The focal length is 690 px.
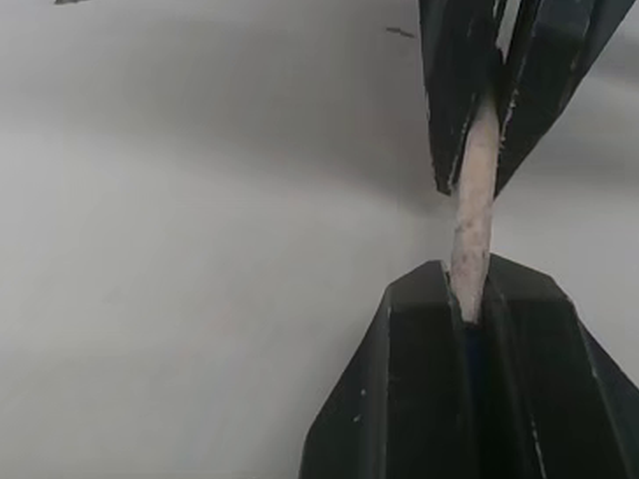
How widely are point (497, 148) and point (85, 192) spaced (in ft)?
0.203

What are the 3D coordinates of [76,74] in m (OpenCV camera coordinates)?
(-0.041, -0.028, 0.122)

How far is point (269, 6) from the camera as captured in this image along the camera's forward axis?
0.133 metres

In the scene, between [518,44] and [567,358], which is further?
[518,44]

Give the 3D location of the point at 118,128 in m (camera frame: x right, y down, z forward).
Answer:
(-0.032, -0.018, 0.116)

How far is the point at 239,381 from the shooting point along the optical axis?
9.3 cm

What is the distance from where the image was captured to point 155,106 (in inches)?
4.66

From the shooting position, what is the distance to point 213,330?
0.097 meters

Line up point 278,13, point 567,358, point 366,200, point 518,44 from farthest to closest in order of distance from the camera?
point 278,13, point 366,200, point 518,44, point 567,358

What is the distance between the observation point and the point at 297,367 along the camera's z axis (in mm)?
94

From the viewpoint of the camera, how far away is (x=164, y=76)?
0.400 feet

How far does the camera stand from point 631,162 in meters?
0.115

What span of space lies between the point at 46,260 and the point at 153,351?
0.022 metres

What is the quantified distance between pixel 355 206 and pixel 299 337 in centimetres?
2.3

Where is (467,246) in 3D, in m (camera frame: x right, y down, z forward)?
(0.019, 0.001, 0.089)

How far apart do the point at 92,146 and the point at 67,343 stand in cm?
3.4

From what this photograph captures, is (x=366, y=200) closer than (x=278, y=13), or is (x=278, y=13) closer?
(x=366, y=200)

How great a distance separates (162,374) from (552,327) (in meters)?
0.051

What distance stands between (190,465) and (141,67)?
0.069m

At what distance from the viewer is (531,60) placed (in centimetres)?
8.7

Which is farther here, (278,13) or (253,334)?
(278,13)

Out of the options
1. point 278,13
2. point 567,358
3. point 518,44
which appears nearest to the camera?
point 567,358

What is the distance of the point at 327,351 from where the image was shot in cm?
9.5
